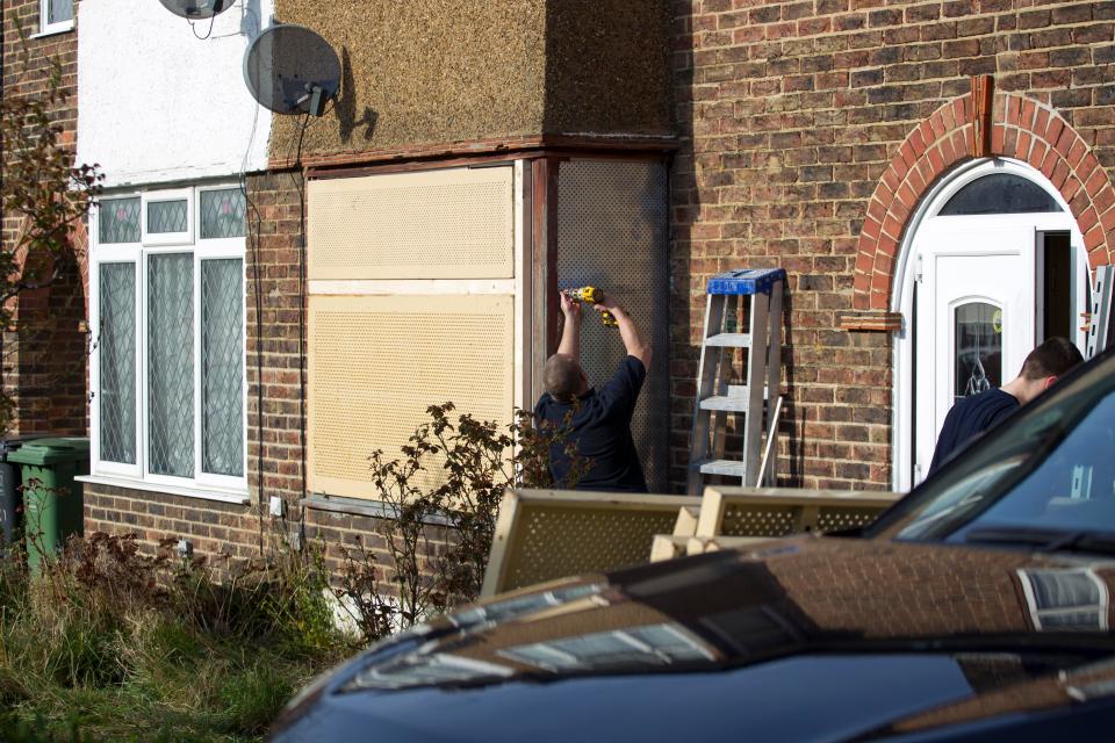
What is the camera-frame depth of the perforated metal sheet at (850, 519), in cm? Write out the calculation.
Opposite edges: (819, 520), (882, 512)
Actual size across the line of sight: about 18.9 cm
Size in pixels = sqrt((882 - 819)^2 + (520 - 512)^2) = 64 px
Focal length: about 3270 px
Depth = focal length * actual size / size in pixels = 3270 * 18.9 / 64 = 965.7 cm
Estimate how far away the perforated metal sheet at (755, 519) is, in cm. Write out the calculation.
Opposite edges: (722, 521), (799, 521)
Actual size across the line of sight: about 22.1 cm
Size in pixels = 799 - 722 = 77 px
Depth = focal length * actual size / size in pixels = 3270 * 22.1 / 77 = 938.5 cm
